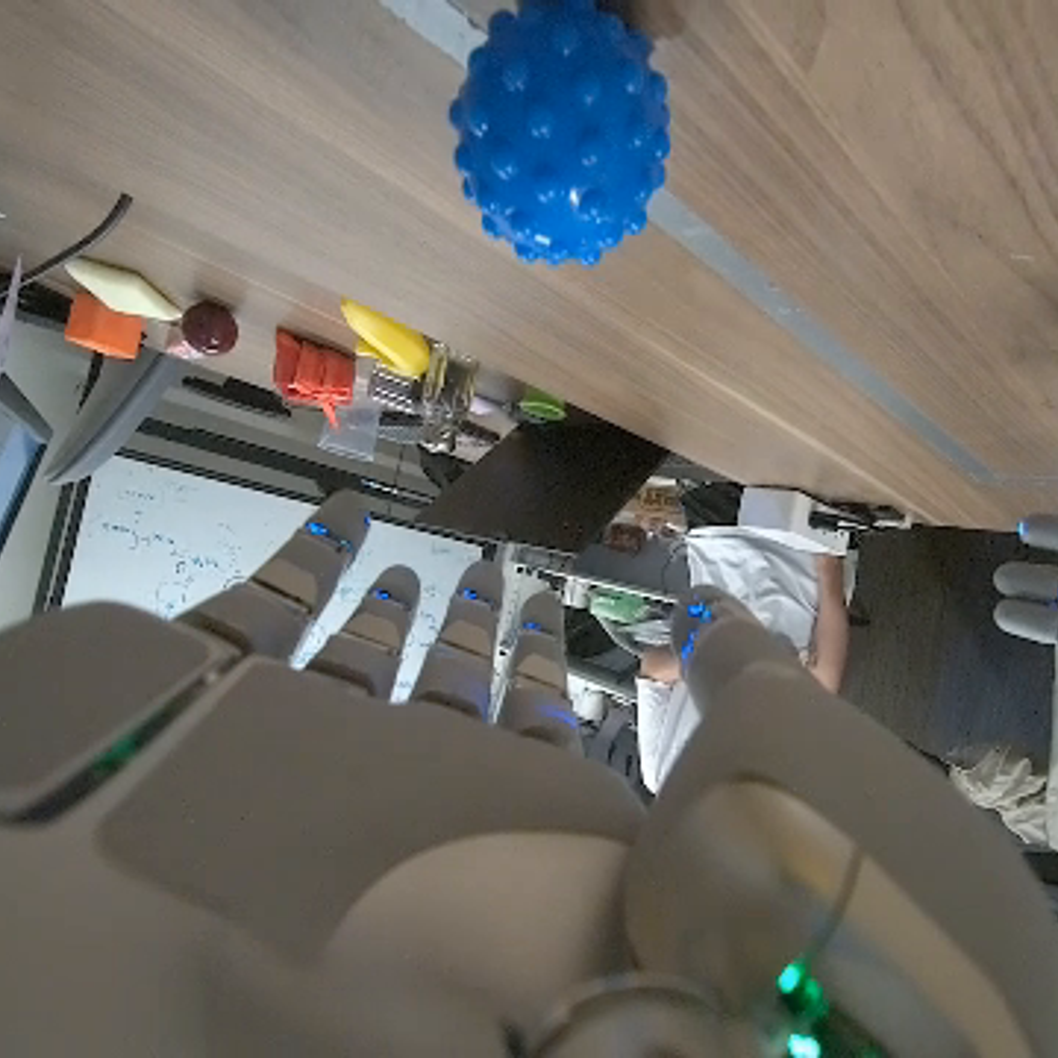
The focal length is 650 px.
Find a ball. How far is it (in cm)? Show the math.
Location: (559, 107)
Edge pixels: (459, 133), (665, 133)
Apparent size = 665 - 459 = 206 px
Actual size ~ 5.4 cm
Distance = focal length * actual size / apparent size = 650 * 5.4 / 206 = 17.0 cm
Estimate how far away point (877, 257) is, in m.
0.266
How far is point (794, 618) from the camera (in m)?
1.678
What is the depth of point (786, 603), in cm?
168.7
